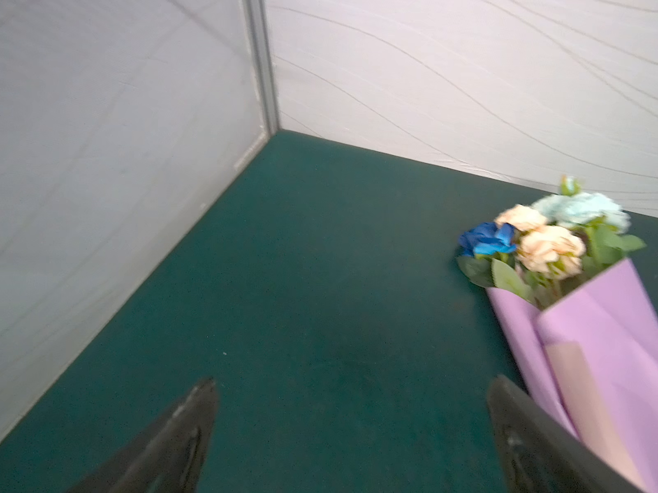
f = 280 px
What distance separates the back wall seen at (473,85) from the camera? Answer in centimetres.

43.4 centimetres

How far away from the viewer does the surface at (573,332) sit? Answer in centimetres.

26.4 centimetres

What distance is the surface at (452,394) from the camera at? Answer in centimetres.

29.6 centimetres

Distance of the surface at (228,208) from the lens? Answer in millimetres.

481 millimetres

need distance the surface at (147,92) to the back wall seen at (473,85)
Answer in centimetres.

47.5 centimetres

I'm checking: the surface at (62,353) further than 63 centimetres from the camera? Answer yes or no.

no

